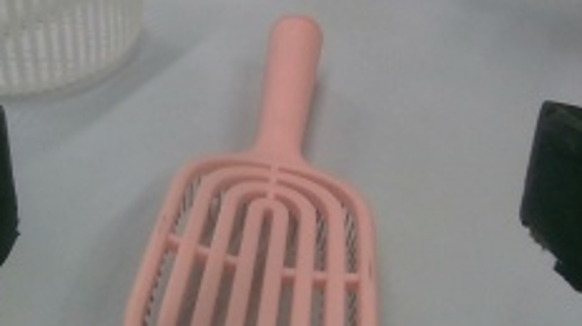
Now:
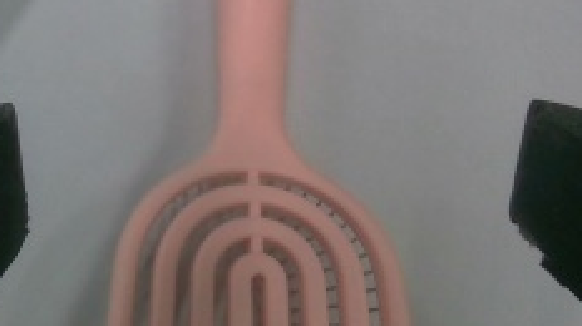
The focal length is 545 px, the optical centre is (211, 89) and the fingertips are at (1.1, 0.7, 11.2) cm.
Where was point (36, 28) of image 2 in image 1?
[136, 103]
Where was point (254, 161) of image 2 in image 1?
[277, 162]
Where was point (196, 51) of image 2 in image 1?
[248, 126]
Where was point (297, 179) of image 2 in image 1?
[307, 173]
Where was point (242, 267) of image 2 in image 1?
[258, 203]
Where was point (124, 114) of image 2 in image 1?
[189, 153]
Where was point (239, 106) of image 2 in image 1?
[270, 133]
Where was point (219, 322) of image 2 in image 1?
[236, 226]
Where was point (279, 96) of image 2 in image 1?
[300, 135]
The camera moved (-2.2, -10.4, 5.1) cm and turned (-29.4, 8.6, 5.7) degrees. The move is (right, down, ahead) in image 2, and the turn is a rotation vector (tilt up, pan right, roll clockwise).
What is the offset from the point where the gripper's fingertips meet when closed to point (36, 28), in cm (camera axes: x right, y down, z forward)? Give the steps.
In image 1: (136, 103)
Lens distortion: small
With the camera's turn undone = (136, 103) rotated by (29.4, -8.6, -5.7) degrees = (19, -191)
Parallax in y = -191 - 28 = -219 px
Pixels from centre = -191 - 89 = -280 px
Depth = (focal length · move down - pixels from centre · move ahead) / parallax = (545 · (-10.4) - (-280) · 5.1) / (-219) = (-5668 - (-1428)) / (-219) = -4240 / (-219) = 19.4 cm
Right of the camera = (x - centre x) · depth / focal length = (36 - 211) · 19.4 / 545 = -6.2 cm
Down from the camera = (y - centre y) · depth / focal length = (28 - 89) · 19.4 / 545 = -2.2 cm
From the fingertips = (right, down, depth) - fingertips = (-6.2, -2.2, 19.4) - (1.1, 0.7, 11.2) = (-7.3, -2.9, 8.2) cm
Is that point where the fingertips would close? no
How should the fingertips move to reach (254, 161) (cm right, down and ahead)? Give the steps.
In image 1: (277, 162)
Lens distortion: small
With the camera's turn undone = (277, 162) rotated by (29.4, -8.6, -5.7) degrees = (187, -132)
Parallax in y = -132 - 161 = -293 px
Pixels from centre = -132 - 89 = -221 px
Depth = (focal length · move down - pixels from centre · move ahead) / parallax = (545 · (-10.4) - (-221) · 5.1) / (-293) = (-5668 - (-1127.1)) / (-293) = -4540.9 / (-293) = 15.5 cm
Right of the camera = (x - centre x) · depth / focal length = (254 - 211) · 15.5 / 545 = 1.2 cm
Down from the camera = (y - centre y) · depth / focal length = (161 - 89) · 15.5 / 545 = 2.0 cm
From the fingertips = (right, down, depth) - fingertips = (1.2, 2.0, 15.5) - (1.1, 0.7, 11.2) = (0.1, 1.3, 4.3) cm
Is that point where the fingertips would close? no
